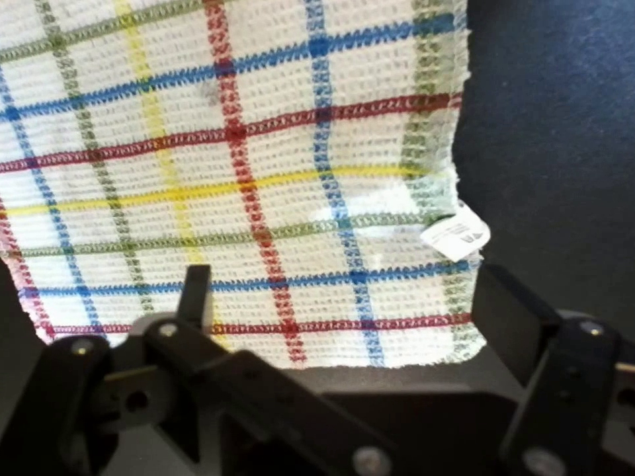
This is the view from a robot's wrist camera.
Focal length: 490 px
For a two-finger grasp, how wide is the white label seen at (456, 233)?
1: 0.5 cm 2: 1.2 cm 3: 5.2 cm 4: 2.5 cm
4
camera to the white label seen at (456, 233) distance pls
1: 11.7 cm 2: 21.7 cm
2
